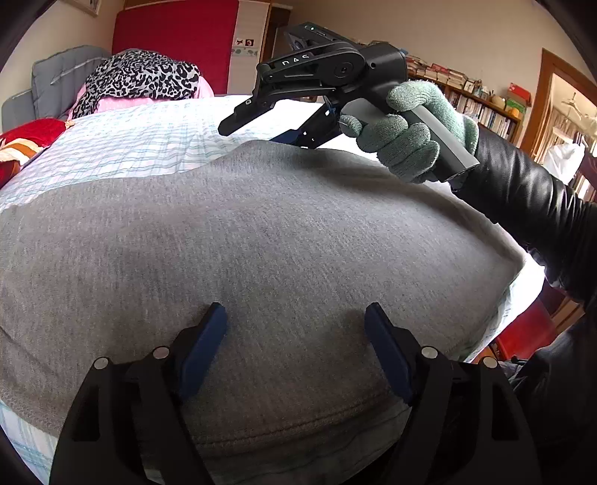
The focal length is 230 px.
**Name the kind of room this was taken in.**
A bedroom

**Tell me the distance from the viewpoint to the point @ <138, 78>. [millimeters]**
625 millimetres

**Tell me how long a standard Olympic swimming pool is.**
A standard Olympic swimming pool is 50 metres long.

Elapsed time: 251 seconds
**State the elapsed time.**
251 seconds

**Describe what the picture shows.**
A gloved hand holds a black gripper over a piece of grey fabric spread out on a bed, with another gripper's jaws in the foreground and bookshelves in the background.

